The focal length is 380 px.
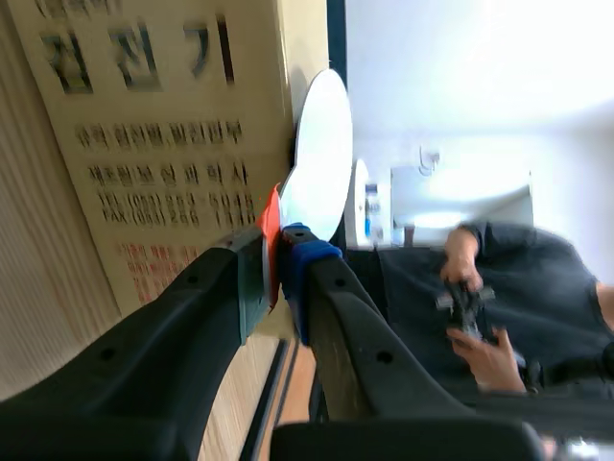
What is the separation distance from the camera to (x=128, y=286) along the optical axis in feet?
0.611

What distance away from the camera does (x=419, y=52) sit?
1.688 meters

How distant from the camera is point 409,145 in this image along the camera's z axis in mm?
2592

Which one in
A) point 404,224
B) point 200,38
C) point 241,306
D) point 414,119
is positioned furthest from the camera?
point 404,224

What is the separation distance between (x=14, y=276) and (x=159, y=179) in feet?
0.216

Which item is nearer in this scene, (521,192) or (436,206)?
(521,192)

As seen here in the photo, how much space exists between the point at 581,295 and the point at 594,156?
5.938 feet

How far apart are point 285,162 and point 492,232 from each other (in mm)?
1039

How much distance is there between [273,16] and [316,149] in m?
0.049

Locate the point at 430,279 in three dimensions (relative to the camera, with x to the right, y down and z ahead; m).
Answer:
(0.332, 0.146, 1.063)

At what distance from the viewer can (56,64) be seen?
0.462 feet

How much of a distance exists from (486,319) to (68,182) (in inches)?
40.54

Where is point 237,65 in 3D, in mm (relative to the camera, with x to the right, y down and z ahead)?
(-26, -56, 128)

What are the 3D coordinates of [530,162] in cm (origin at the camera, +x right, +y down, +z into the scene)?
(140.9, -42.7, 241.3)

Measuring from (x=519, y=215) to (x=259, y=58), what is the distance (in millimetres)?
2765

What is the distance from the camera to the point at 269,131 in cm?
13.6

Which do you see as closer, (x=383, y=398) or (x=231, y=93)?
(x=383, y=398)

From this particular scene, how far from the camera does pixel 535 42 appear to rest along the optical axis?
1569 mm

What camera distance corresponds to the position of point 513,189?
8.350 ft

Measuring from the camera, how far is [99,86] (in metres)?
0.141

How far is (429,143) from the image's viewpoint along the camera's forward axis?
8.400 ft

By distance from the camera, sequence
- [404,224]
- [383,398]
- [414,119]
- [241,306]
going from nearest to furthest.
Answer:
[383,398] < [241,306] < [414,119] < [404,224]

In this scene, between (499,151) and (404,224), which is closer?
(499,151)
